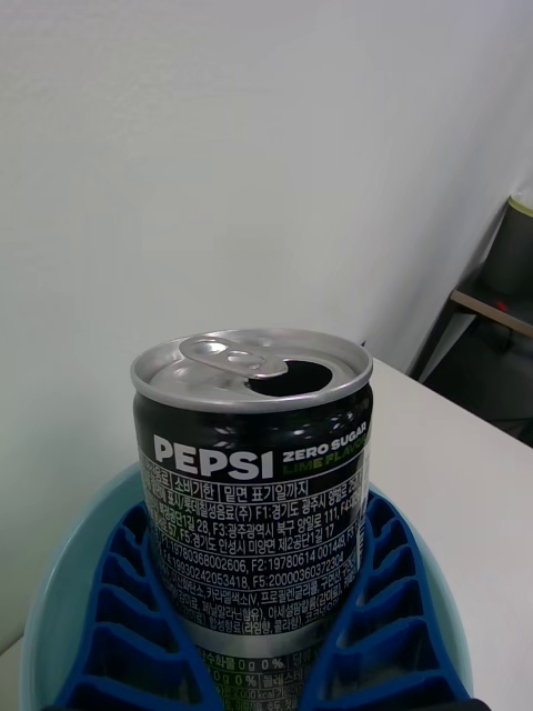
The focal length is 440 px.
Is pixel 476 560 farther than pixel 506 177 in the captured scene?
No

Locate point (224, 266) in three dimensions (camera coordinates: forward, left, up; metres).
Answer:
(0.323, 0.030, 0.068)

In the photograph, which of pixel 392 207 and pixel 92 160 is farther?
pixel 392 207

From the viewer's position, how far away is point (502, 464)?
56.0 centimetres

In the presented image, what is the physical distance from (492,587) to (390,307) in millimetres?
452

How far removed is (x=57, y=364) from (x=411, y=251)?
23.18 inches

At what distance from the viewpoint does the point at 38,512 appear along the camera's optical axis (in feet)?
0.94

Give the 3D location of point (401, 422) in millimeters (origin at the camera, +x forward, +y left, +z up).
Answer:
(586, -183, -87)

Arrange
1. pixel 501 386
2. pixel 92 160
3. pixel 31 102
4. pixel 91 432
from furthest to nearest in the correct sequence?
pixel 501 386
pixel 91 432
pixel 92 160
pixel 31 102

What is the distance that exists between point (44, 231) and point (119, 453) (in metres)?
0.18

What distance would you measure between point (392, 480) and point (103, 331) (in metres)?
0.38

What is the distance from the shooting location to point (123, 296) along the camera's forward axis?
259 mm

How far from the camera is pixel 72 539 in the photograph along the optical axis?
0.556 ft

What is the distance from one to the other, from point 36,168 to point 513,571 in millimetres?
531

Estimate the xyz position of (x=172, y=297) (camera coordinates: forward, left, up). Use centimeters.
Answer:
(29.5, 6.2, 4.1)

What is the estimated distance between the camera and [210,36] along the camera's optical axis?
22.0 cm

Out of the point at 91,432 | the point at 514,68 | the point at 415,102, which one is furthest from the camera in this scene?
the point at 514,68

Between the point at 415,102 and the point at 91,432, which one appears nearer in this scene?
the point at 91,432

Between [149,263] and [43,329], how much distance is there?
0.07m

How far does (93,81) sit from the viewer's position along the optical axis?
18.6cm

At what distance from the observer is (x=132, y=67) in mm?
197

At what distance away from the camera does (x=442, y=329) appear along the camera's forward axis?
127.1 centimetres

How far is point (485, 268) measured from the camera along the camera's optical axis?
4.244 ft
